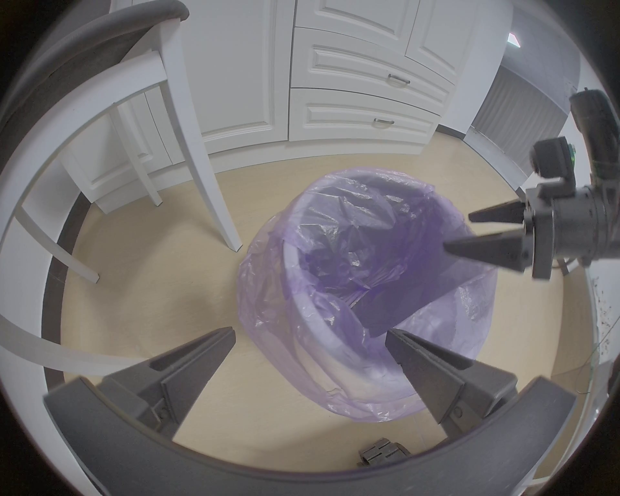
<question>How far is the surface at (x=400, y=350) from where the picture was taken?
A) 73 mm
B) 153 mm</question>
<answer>A</answer>
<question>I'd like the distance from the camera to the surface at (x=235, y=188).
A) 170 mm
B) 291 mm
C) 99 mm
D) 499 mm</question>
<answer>D</answer>
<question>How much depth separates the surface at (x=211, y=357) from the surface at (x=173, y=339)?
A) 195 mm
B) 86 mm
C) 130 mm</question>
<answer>A</answer>
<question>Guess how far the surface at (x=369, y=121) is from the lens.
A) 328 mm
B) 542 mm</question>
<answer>B</answer>
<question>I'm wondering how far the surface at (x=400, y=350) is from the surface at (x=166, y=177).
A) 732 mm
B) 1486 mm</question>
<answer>A</answer>
